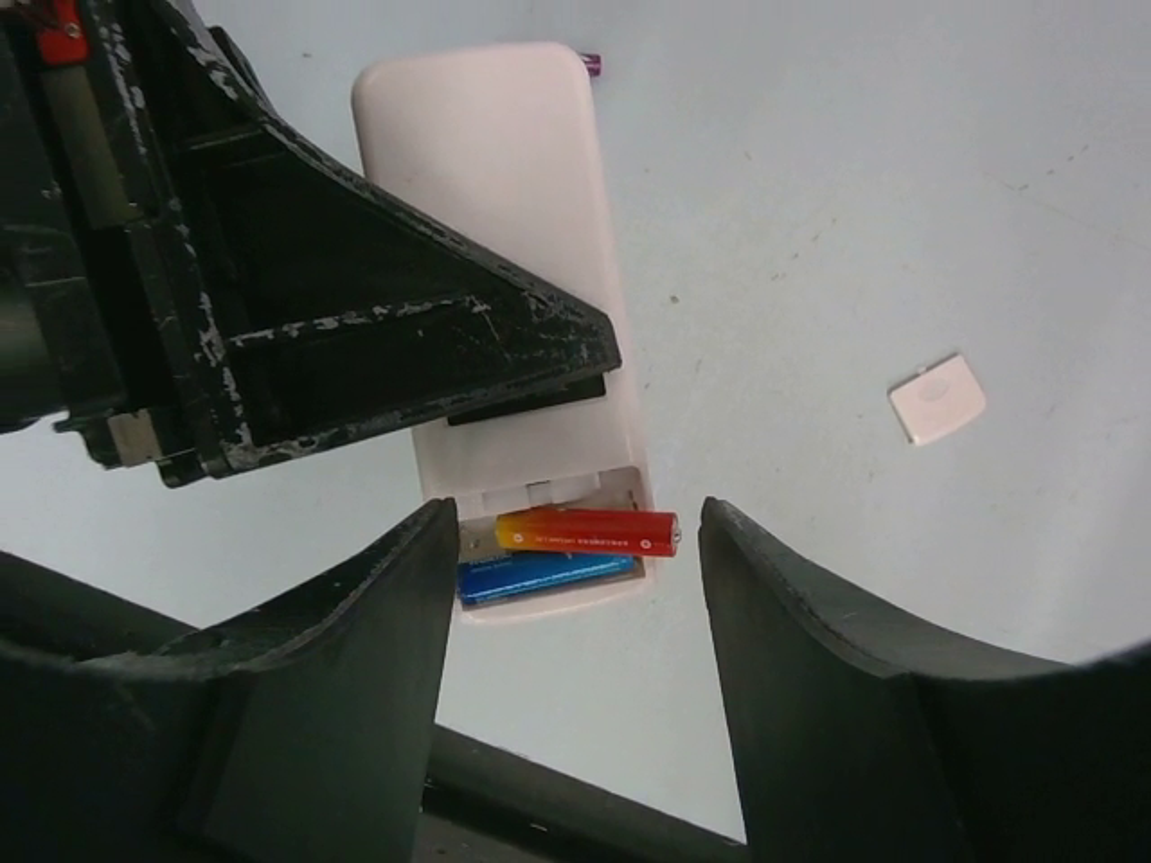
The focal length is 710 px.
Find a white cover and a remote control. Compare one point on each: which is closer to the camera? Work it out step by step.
White cover: pixel (939, 398), depth ≈ 38.4 cm
Remote control: pixel (506, 216), depth ≈ 15.8 cm
Comparison: 15.8 < 38.4
Answer: remote control
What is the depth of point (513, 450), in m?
0.163
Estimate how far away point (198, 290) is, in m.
0.129
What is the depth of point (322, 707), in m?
0.074
